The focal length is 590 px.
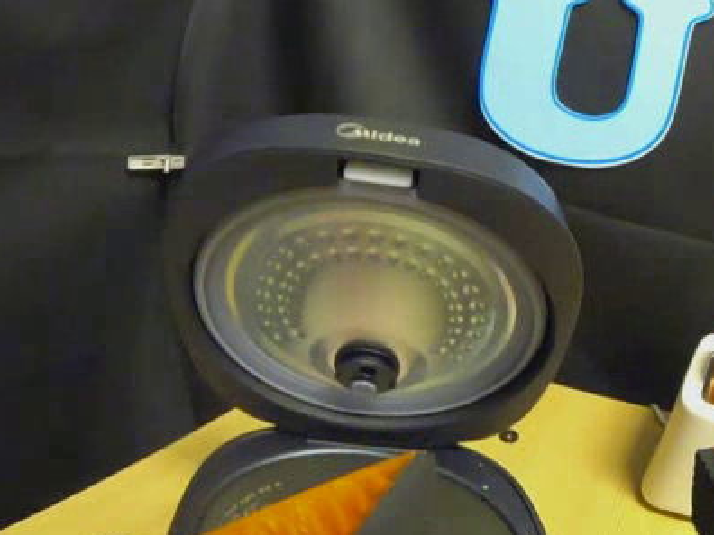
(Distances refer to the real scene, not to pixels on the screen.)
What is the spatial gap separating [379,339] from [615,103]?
0.57 meters

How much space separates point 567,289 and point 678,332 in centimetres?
56.1

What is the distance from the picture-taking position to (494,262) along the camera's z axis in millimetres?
300

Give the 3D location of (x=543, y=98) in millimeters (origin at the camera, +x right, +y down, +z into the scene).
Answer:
(257, -275, 753)

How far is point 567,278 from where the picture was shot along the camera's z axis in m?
0.29

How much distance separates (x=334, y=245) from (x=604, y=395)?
2.185 feet

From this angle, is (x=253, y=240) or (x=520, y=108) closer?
(x=253, y=240)

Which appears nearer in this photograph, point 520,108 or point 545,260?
point 545,260

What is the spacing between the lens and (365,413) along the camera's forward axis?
39.8 centimetres

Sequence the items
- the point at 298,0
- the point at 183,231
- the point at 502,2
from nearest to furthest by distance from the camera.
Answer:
the point at 183,231 → the point at 502,2 → the point at 298,0

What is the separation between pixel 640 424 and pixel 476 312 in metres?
0.50

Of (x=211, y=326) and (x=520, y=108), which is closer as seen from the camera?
(x=211, y=326)

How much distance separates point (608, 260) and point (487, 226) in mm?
563

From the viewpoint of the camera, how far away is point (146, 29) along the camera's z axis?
2.844 ft

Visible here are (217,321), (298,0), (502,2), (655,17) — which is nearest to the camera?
(217,321)

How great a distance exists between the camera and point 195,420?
1182 millimetres

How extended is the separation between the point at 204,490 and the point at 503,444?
42.3 centimetres

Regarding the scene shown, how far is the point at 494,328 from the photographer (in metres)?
0.34

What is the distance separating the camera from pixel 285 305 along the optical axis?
1.177 ft

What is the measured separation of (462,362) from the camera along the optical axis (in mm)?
368

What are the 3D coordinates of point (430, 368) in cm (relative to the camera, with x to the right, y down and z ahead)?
(4.5, 7.6, 37.5)

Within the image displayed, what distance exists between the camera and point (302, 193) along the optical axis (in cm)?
28.6

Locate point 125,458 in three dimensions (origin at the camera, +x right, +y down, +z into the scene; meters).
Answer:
(-0.500, 0.430, 1.041)
